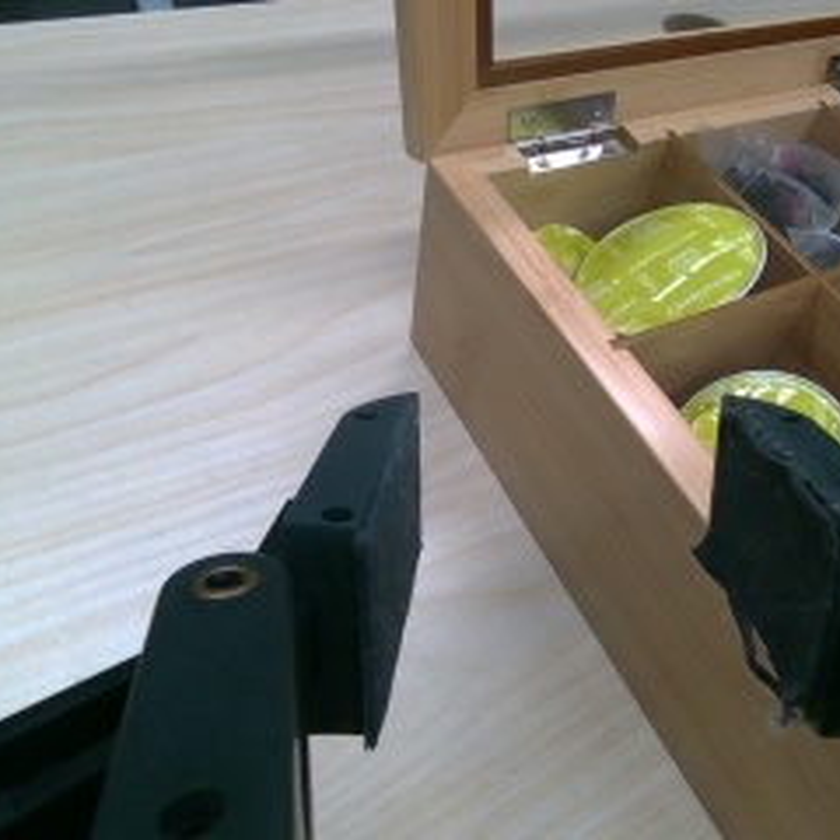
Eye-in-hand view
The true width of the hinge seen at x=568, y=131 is 0.7in.
